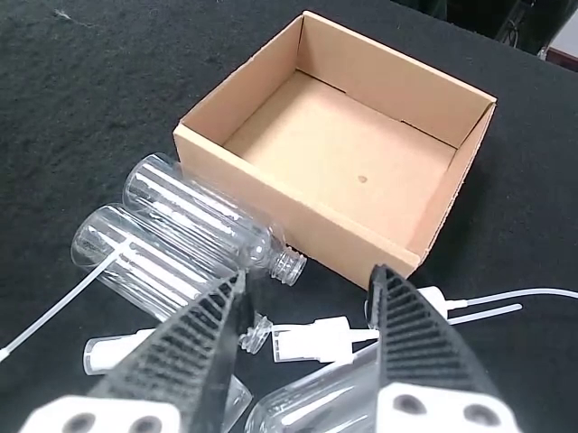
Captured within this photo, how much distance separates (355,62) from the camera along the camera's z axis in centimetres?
30.0

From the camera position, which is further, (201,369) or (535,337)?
(535,337)

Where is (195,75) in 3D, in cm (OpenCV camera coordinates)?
(-6.9, -10.8, 32.2)

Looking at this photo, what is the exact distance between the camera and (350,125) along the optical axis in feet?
1.016

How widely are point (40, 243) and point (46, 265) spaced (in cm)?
1.6

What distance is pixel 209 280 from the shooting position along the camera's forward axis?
8.96 inches

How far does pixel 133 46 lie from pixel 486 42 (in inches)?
12.15

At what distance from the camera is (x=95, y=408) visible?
0.252 feet

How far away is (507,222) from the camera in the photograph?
27.9 cm

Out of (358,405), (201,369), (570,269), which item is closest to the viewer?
(201,369)

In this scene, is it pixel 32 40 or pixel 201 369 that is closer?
pixel 201 369

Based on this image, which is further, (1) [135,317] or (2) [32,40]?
(2) [32,40]

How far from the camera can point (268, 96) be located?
313mm

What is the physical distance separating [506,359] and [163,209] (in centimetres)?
21.4

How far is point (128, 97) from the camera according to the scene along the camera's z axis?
11.96 inches

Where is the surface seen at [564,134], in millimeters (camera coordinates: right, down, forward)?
(222, -62, 325)

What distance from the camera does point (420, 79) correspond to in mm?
283

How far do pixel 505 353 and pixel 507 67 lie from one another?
25.2 centimetres

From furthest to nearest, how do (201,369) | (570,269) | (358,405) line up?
(570,269), (358,405), (201,369)

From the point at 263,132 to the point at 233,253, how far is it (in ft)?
0.352

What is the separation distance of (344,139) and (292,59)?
7.5cm

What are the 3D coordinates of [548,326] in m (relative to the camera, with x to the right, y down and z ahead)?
(0.157, 0.067, 0.245)

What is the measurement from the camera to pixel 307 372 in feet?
0.716
